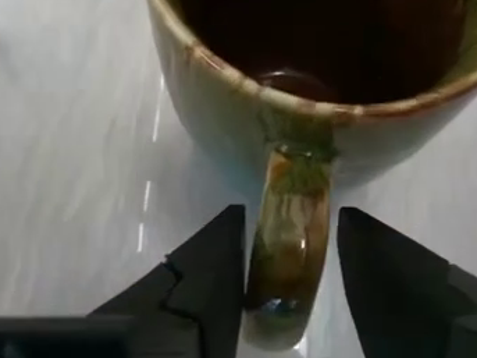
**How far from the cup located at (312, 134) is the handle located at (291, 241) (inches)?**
Approximately 0.9 inches.

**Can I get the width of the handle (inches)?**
Just about 0.6 inches.

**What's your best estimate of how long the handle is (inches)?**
1.9 inches or so.

